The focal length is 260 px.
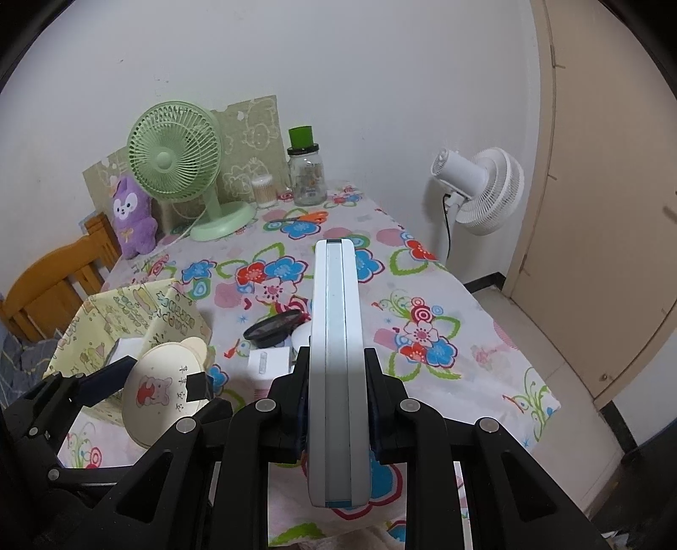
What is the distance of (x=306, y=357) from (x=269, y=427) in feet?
0.121

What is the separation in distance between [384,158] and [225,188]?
468 mm

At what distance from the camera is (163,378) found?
4.96 inches

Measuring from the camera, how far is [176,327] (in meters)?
0.236

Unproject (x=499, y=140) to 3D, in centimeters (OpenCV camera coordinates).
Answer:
(62.9, -57.6, 73.6)

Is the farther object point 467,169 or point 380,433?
point 467,169

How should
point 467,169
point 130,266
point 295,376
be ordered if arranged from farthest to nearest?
1. point 467,169
2. point 130,266
3. point 295,376

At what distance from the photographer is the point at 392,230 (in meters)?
0.463

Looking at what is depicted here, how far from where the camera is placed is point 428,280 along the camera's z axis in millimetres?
352

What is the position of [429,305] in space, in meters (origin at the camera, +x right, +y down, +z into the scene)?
(0.118, 0.020, 0.316)

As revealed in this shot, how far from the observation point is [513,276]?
3.796 ft

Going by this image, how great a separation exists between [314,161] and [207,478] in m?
0.577

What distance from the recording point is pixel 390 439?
0.219ft

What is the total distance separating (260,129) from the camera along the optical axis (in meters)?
0.555

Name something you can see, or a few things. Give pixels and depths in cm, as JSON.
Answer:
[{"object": "white remote control", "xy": [337, 360], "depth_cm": 9.1}, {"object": "black round lid", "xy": [275, 326], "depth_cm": 28.1}, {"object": "white charger", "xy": [269, 362], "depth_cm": 25.0}]

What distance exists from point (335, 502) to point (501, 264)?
4.818 ft

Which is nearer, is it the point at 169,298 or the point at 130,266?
the point at 169,298

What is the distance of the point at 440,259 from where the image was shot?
1036 mm
